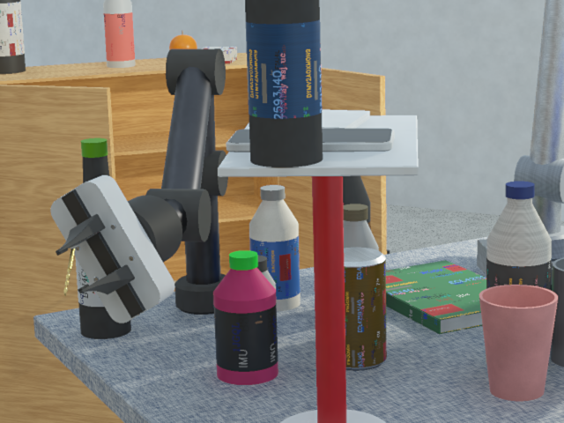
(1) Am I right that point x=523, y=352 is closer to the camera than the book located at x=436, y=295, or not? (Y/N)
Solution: Y
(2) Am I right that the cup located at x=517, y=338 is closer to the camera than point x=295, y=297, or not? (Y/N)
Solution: Y
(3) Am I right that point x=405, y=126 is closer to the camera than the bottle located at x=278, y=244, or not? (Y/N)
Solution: Y
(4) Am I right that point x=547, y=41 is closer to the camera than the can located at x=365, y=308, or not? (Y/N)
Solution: N
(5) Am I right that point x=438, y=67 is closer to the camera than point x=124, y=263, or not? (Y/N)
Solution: N
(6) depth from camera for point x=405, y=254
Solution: about 6.1 ft
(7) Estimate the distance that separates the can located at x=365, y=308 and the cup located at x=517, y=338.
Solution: about 0.6 ft
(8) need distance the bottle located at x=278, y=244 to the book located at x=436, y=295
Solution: about 0.7 ft
